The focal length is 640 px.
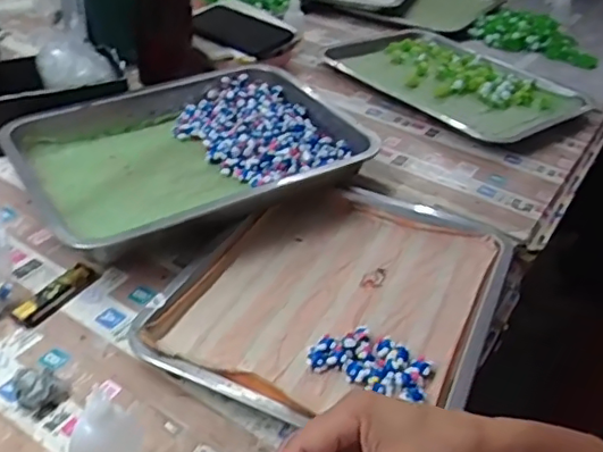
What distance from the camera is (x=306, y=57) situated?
35.61 inches

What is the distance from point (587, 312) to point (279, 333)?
75.5cm

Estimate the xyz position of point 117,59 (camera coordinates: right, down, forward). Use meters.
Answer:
(-0.217, -0.196, 0.756)

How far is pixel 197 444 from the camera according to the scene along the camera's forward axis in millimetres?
454

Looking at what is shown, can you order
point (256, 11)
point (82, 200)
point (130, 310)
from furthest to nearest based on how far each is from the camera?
point (256, 11), point (82, 200), point (130, 310)

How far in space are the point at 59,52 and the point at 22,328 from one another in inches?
12.43

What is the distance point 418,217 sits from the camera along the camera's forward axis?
661 millimetres

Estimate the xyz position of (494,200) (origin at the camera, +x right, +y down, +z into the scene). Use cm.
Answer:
(20.3, -2.7, 67.7)

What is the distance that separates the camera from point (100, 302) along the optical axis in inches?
22.00

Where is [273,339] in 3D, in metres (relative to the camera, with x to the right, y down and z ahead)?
(-0.024, 0.095, 0.541)

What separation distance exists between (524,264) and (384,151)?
20.8cm

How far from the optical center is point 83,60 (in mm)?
696

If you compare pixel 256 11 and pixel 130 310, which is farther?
pixel 256 11

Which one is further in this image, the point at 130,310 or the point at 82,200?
the point at 82,200

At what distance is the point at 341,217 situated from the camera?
0.67 metres

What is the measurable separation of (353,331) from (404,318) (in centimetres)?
5.6

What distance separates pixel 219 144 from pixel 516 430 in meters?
0.45

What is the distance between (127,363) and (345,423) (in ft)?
0.73

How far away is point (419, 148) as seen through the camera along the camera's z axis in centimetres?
74.9

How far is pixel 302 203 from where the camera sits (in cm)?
67.5

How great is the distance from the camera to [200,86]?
77.9 cm

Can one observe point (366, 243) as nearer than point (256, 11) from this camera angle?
Yes

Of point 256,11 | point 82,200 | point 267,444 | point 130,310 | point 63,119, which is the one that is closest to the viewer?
point 267,444
